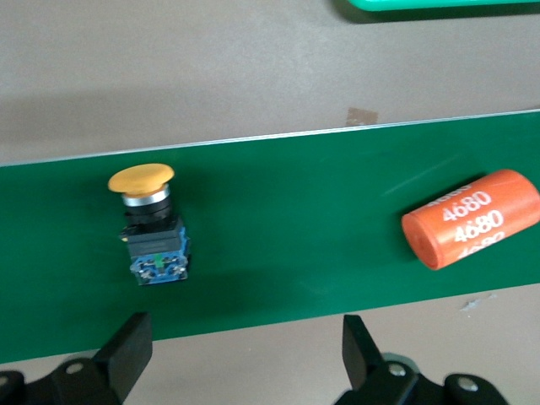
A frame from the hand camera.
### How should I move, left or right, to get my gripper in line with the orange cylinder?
right

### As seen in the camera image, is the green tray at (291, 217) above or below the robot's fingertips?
above

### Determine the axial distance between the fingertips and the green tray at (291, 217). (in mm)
87

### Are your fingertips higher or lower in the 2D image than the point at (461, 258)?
lower

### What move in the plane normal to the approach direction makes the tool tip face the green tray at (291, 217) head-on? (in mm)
right by 26 / up by 40

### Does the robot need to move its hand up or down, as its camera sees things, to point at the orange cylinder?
up

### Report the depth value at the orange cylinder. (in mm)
232

